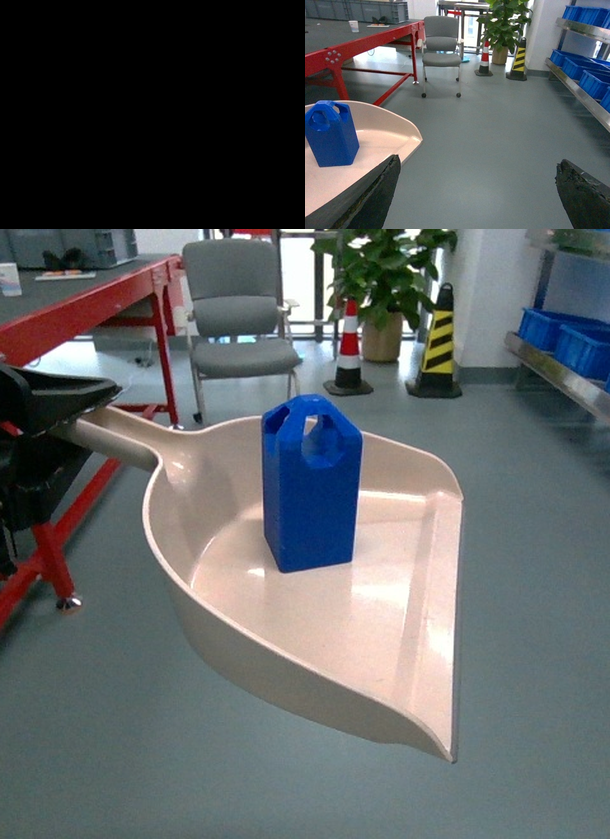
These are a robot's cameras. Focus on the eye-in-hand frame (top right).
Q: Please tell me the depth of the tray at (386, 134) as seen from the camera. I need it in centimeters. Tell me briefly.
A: 33.5 centimeters.
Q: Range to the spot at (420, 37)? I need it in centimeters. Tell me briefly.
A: I'd estimate 268.6 centimeters.
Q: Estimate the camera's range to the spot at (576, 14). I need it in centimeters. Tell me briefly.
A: That's 222.4 centimeters.
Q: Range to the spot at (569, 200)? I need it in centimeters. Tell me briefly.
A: 8.9 centimeters, roughly.
